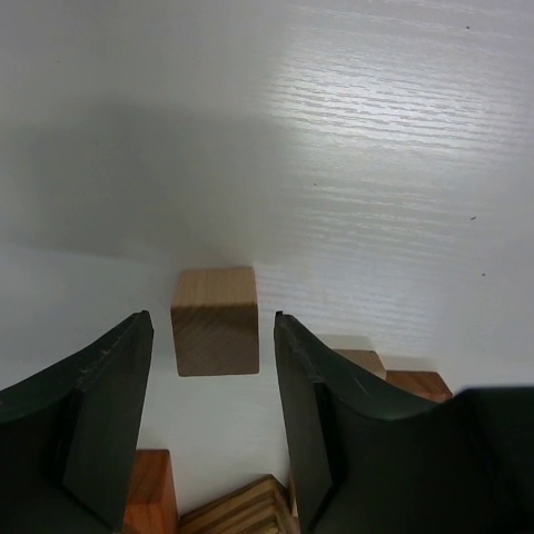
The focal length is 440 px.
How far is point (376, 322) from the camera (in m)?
0.182
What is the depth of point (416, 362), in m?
0.190
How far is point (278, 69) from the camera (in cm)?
14.3
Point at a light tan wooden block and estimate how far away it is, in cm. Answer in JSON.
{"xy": [215, 303], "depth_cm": 14.7}
